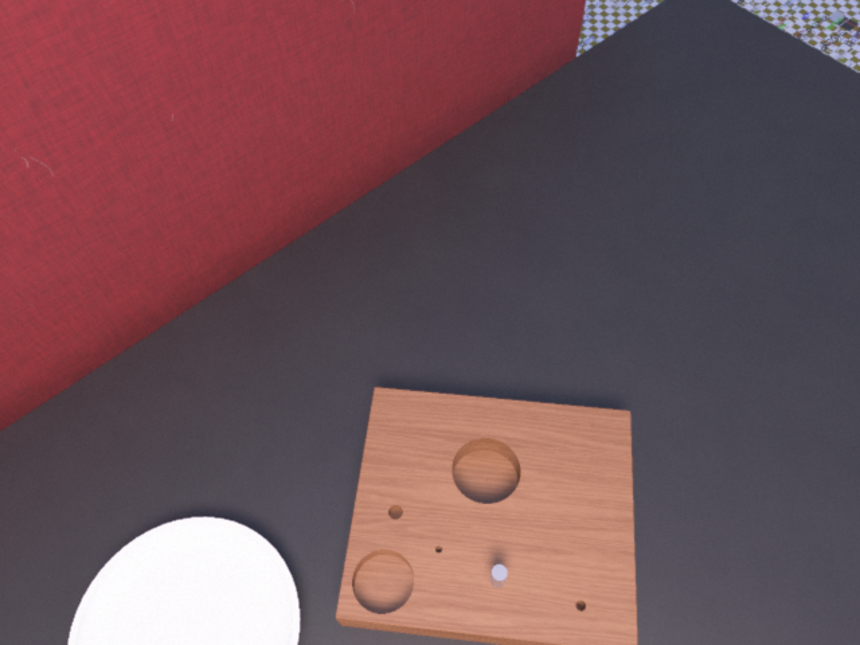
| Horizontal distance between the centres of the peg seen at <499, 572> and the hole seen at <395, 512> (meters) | 0.09 |
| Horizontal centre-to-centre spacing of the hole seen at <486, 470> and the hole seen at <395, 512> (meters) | 0.08 |
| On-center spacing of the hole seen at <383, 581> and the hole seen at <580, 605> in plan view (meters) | 0.14 |
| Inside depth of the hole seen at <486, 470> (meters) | 0.03 |
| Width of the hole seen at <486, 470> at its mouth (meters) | 0.05 |
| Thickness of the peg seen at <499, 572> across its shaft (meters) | 0.01 |
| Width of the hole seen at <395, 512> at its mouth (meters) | 0.01 |
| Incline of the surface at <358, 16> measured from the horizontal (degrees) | 90 |
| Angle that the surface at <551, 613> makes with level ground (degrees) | 0 |
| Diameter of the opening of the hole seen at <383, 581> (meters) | 0.05 |
